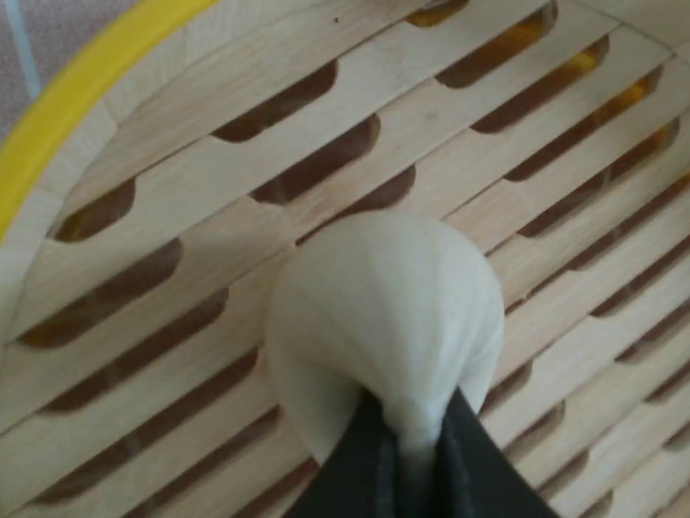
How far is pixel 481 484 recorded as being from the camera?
8.2 cm

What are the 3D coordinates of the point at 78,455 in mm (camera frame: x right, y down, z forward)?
(-52, 38, 130)

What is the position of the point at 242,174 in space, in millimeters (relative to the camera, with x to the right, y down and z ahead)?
(-21, -18, 137)

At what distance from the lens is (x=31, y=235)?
4.93 inches

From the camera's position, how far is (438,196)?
148 millimetres

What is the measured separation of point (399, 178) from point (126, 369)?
70mm

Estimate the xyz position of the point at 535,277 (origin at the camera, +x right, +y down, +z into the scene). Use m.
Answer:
(0.046, 0.004, 0.155)

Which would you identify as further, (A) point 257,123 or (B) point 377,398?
(A) point 257,123

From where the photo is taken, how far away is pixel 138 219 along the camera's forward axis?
0.131m

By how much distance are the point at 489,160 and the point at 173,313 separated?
79 millimetres

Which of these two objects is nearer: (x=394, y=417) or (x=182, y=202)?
(x=394, y=417)

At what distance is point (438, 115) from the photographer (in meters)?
0.148

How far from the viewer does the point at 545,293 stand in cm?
15.6

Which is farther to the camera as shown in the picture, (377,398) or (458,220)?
(458,220)

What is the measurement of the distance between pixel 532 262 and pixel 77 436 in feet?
0.348

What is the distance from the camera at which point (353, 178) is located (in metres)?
0.144

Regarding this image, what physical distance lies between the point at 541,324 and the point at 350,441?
3.09 inches

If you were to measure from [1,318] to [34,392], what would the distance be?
0.051 feet

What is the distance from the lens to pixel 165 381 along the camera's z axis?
134 mm

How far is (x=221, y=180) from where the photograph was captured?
136 mm

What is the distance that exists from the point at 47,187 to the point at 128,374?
3.9 cm
